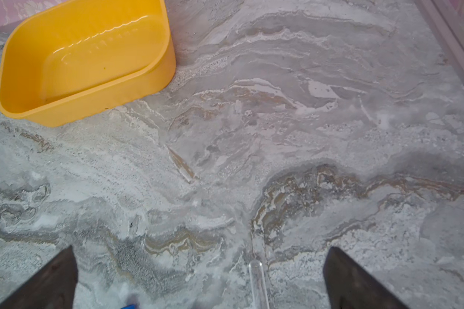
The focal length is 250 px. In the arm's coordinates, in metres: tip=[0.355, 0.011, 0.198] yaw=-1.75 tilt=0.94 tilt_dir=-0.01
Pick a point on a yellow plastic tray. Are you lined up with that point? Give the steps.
Yellow plastic tray: pixel (88, 56)
Going straight down, the gripper lands at: (237, 257)
Offset right in the image ≈ -0.222 m
Offset up in the image ≈ 0.268 m
Image right, in the arm's axes = (cos(yaw), sin(yaw)) = (cos(-1.75), sin(-1.75)) = (-0.178, -0.984)
Image up, in the arm's axes = (-sin(yaw), cos(yaw)) = (0.984, -0.178)
Move = offset right * image right + offset up * image up = -0.222 * (-0.178, -0.984) + 0.268 * (0.984, -0.178) = (0.303, 0.171) m
Target = tip + move = (0.355, 0.011) + (0.303, 0.171) = (0.658, 0.182) m
Distance to move = sqrt(0.303^2 + 0.171^2) = 0.348 m
Lined up (within 0.02 m)? 0.348 >= 0.02, so no
